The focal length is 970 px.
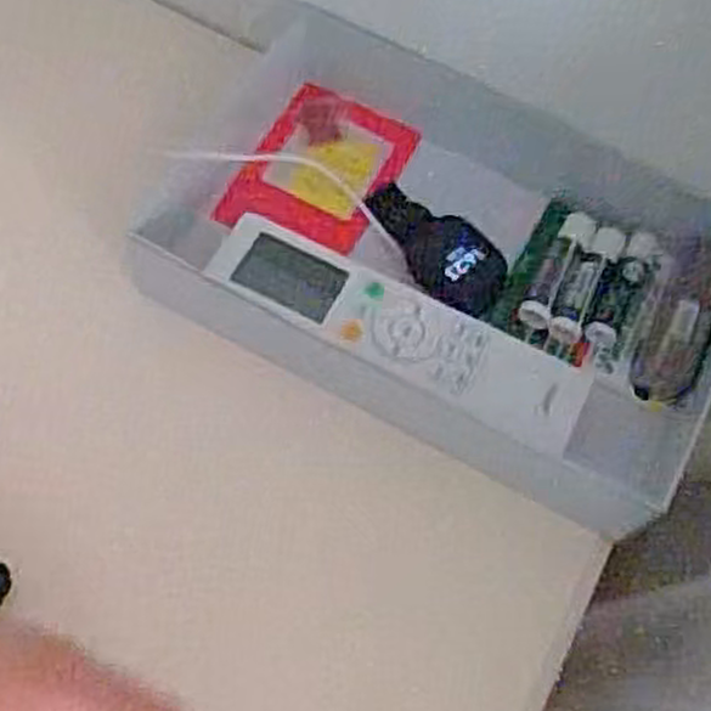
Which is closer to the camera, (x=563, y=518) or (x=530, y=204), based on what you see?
(x=563, y=518)

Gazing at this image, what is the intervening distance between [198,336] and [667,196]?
240mm

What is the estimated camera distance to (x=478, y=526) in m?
0.449

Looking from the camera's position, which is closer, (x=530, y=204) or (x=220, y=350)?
(x=220, y=350)

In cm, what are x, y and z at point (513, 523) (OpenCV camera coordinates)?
(7.2, 7.7, 44.5)

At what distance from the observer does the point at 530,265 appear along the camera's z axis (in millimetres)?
492

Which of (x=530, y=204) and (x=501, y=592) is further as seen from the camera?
(x=530, y=204)

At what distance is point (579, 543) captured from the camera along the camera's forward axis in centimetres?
43.7

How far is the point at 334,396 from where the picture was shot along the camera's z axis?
0.456m

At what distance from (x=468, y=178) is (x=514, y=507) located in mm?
176

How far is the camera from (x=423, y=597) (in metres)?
0.448

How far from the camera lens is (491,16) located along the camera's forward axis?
0.463 metres

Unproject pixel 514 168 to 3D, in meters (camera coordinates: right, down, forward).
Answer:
(0.083, -0.097, 0.502)

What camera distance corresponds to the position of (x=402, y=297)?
0.457m

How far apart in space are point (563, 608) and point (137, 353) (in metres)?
0.234

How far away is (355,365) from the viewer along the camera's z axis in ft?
1.479

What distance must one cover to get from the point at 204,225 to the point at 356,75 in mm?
114

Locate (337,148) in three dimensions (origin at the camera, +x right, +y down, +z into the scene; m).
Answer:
(-0.009, -0.107, 0.501)

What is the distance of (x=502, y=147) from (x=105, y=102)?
207 mm

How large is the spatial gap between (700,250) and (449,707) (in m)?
0.249

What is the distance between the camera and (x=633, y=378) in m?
0.479
